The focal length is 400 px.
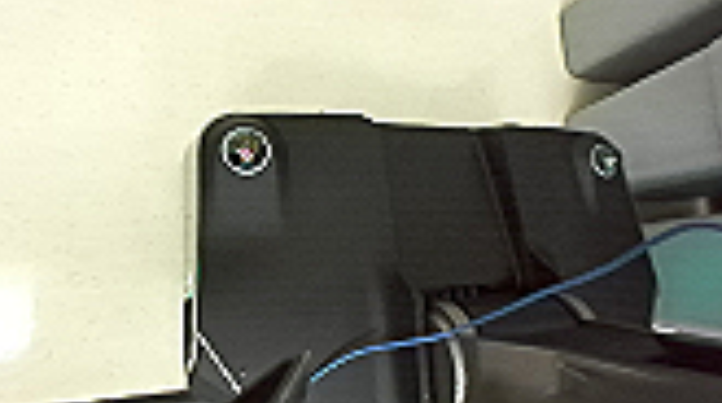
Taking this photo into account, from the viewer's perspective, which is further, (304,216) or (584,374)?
(304,216)

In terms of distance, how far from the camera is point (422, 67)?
89.5 centimetres

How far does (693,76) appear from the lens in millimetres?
724

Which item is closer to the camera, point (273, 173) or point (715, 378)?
point (715, 378)

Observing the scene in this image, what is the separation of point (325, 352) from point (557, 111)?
883mm

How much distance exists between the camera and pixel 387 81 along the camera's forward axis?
86.1cm

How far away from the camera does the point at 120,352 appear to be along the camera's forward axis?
2.087 ft

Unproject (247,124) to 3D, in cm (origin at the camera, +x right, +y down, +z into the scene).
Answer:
(-13.1, -8.8, 45.9)

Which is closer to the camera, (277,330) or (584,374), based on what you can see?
(584,374)

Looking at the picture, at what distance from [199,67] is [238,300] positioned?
0.501 m

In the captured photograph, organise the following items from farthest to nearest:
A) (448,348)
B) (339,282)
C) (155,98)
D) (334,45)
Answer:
(334,45) → (155,98) → (339,282) → (448,348)

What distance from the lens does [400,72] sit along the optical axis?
34.47 inches

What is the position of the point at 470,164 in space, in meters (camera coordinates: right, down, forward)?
(0.164, -0.056, 0.593)

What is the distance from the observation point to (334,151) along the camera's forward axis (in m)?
0.486

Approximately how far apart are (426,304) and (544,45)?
88.7cm

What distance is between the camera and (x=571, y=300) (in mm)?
436

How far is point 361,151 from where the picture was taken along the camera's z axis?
0.495 meters

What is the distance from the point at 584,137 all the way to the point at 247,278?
539 mm

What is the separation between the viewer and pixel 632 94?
2.747ft

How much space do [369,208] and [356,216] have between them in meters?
0.020

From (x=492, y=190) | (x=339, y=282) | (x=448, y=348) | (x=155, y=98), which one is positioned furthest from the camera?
(x=155, y=98)

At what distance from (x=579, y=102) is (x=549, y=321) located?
2.694ft

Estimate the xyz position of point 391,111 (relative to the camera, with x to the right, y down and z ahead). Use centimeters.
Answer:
(6.6, -19.3, 85.3)
